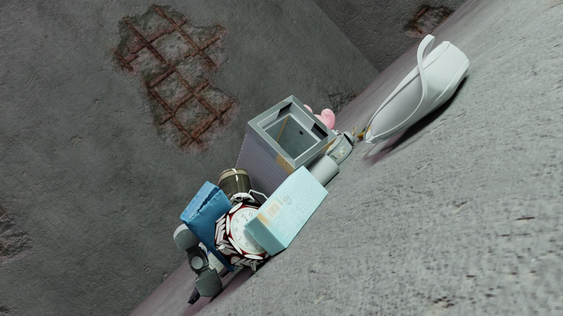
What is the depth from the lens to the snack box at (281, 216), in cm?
73.7
